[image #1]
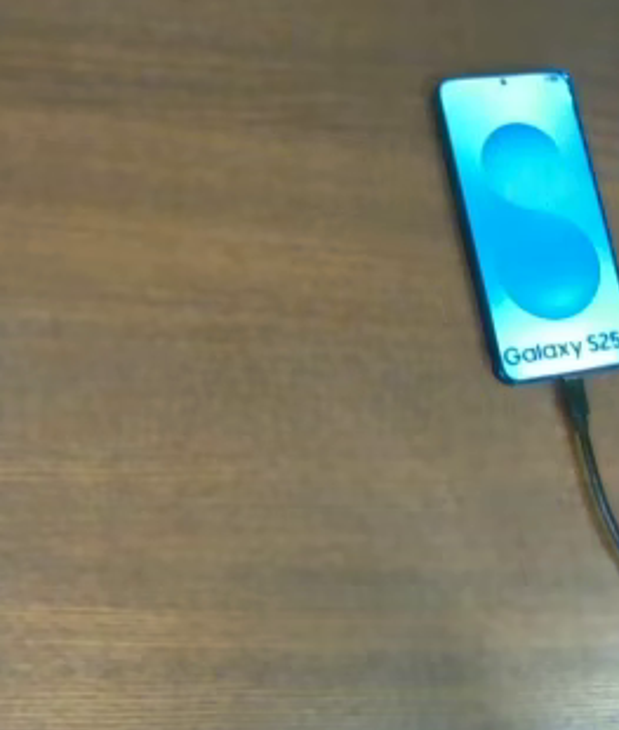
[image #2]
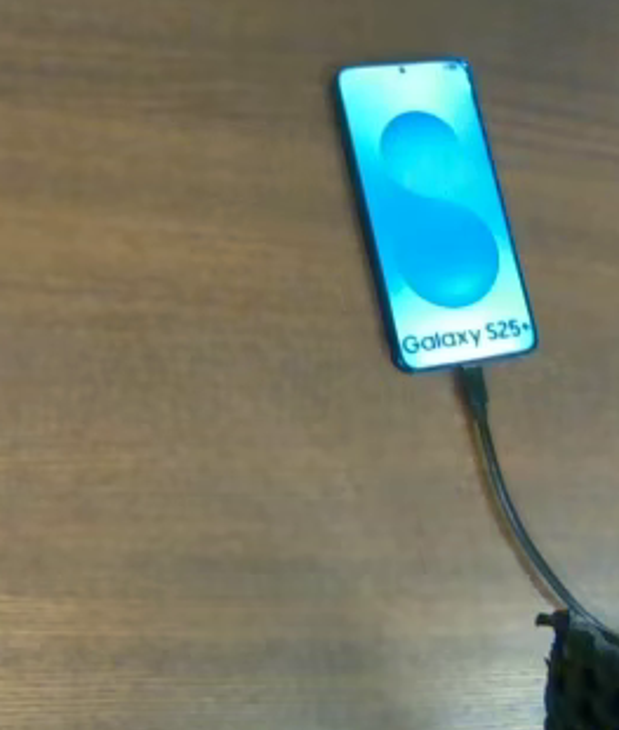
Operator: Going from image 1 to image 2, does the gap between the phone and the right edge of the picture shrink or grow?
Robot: grow
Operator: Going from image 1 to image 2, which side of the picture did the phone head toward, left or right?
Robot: left
